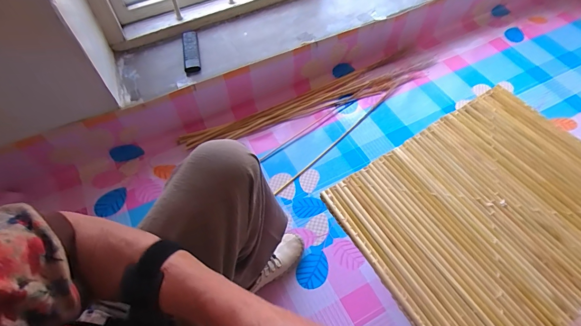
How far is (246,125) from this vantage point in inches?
37.96

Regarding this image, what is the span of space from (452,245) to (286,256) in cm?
34.9

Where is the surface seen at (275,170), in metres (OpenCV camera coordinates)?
(-0.042, 0.022, 0.915)

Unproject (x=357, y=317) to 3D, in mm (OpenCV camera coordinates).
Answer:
(142, 328, 692)

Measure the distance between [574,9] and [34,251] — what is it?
168.4 centimetres

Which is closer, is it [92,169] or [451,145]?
[451,145]

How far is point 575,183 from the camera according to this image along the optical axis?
54.0 centimetres

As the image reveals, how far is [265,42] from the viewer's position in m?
0.956

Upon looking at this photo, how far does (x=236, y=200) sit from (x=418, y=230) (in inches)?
11.93

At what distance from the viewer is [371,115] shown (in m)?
0.979

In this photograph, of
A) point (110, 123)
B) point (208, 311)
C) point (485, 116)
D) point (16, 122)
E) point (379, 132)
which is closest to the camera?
point (208, 311)

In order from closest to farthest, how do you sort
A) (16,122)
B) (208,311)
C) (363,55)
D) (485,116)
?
(208,311)
(485,116)
(16,122)
(363,55)

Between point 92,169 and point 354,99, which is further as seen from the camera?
point 354,99

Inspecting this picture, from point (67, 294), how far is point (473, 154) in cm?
61.9

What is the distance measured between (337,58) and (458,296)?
2.581 ft

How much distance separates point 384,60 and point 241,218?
0.884 m

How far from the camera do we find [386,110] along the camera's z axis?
3.252 ft

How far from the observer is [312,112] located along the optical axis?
100.2cm

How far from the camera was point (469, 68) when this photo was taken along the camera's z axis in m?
1.074

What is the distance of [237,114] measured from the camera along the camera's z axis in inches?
40.11

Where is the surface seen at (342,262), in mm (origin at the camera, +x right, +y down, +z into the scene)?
(119, 232, 758)

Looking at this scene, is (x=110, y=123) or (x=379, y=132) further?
(x=379, y=132)

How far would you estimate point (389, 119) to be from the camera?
3.191 feet
